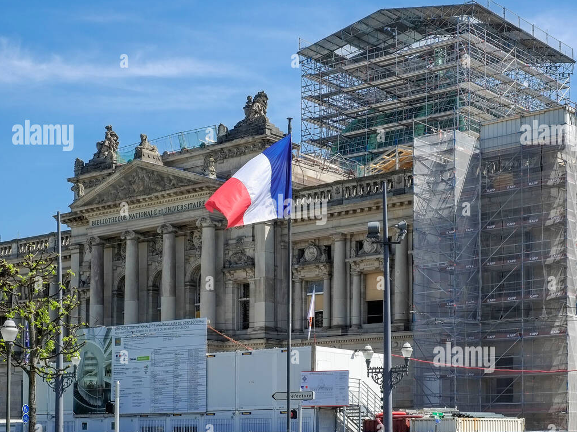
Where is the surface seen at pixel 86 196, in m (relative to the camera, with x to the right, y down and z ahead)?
(-11.92, -1.18, 64.74)

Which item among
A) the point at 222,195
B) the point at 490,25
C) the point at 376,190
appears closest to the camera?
the point at 222,195

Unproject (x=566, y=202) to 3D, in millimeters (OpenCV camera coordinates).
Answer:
(11594, -571, 45504)

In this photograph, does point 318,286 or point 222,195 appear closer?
point 222,195

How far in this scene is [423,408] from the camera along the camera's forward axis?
43.5 metres

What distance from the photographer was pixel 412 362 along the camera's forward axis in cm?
4922

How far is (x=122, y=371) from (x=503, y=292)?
1689 centimetres

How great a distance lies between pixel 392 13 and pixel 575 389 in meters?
31.2

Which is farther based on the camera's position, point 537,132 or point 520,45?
point 520,45

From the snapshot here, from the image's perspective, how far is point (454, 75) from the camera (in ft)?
213

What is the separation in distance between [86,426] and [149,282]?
16.3 m

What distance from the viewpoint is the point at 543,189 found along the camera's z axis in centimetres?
4683

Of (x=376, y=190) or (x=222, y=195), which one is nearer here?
(x=222, y=195)

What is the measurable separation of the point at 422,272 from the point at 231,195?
63.9 feet

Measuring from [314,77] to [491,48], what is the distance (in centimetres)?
1239

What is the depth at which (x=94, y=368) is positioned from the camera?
48.7 meters

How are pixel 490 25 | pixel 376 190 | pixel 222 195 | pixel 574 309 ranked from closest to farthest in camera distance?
pixel 222 195 < pixel 574 309 < pixel 376 190 < pixel 490 25

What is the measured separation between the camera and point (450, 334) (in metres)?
47.1

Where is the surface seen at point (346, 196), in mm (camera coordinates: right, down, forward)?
(3043, -1039, 56885)

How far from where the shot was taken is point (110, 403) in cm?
4744

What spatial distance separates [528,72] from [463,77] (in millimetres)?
5676

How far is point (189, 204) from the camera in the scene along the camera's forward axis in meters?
59.9

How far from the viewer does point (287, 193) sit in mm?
32426
